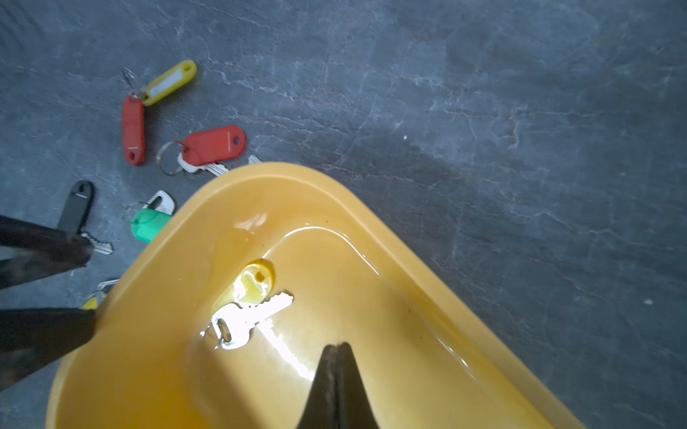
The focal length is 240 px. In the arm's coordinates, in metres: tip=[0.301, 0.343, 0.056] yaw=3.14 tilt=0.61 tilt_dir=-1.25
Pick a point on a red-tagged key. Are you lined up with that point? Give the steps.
Red-tagged key: pixel (211, 146)
Where the gripper would land if it went straight down: (354, 317)
Error right in the picture ≈ -0.100 m
Error up in the picture ≈ 0.101 m
Picture right, in the arm's axes = (cos(yaw), sin(yaw)) = (cos(3.14), sin(3.14)) = (-1.000, 0.002)
Picture up, in the arm's axes = (-sin(yaw), cos(yaw)) = (-0.002, -1.000)
Move = error right · picture right + error up · picture up = -0.100 · (-1.000, 0.002) + 0.101 · (-0.002, -1.000) = (0.100, -0.101) m
Target = tip + move = (0.301, 0.343) + (0.100, -0.101) = (0.401, 0.242) m
Length of the move = √(0.100² + (-0.101)²) = 0.142 m
Lined up (within 0.02 m)? 0.142 ≥ 0.02, so no
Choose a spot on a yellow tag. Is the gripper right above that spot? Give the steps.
Yellow tag: pixel (175, 78)
Where the gripper would land if it went straight down: (354, 317)
Error right in the picture ≈ -0.132 m
Error up in the picture ≈ 0.152 m
Picture right, in the arm's axes = (cos(yaw), sin(yaw)) = (cos(3.14), sin(3.14)) = (-1.000, 0.002)
Picture up, in the arm's axes = (-sin(yaw), cos(yaw)) = (-0.002, -1.000)
Move = error right · picture right + error up · picture up = -0.132 · (-1.000, 0.002) + 0.152 · (-0.002, -1.000) = (0.132, -0.152) m
Target = tip + move = (0.301, 0.343) + (0.132, -0.152) = (0.433, 0.191) m
Length of the move = √(0.132² + (-0.152)²) = 0.201 m
Lined up (within 0.02 m)? 0.201 ≥ 0.02, so no
